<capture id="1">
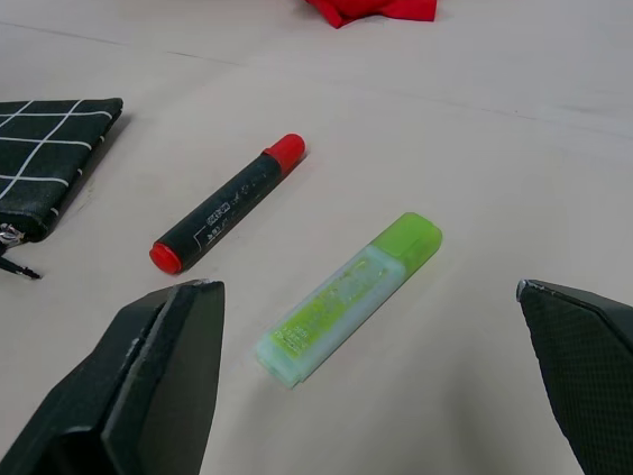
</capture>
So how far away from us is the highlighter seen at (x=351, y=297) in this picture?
0.180 m
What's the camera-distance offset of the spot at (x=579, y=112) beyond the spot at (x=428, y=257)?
0.102 m
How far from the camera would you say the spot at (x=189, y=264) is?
0.203 m
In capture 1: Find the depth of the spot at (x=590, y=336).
0.074 m
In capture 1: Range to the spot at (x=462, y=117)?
0.297 m
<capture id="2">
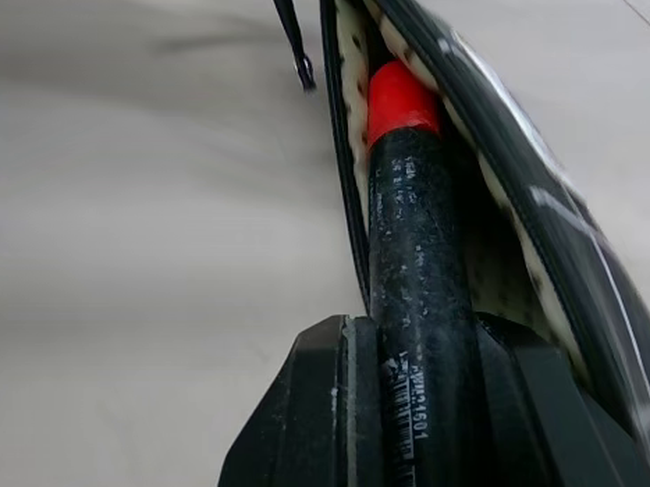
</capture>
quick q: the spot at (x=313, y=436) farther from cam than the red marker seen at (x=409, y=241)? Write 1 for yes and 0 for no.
0
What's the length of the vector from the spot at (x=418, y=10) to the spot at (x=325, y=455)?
0.099 m
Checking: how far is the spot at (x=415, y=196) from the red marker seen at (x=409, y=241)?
0.010 m
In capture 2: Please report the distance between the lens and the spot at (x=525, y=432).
0.062 m
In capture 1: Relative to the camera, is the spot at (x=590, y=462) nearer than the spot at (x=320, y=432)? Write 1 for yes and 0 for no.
1
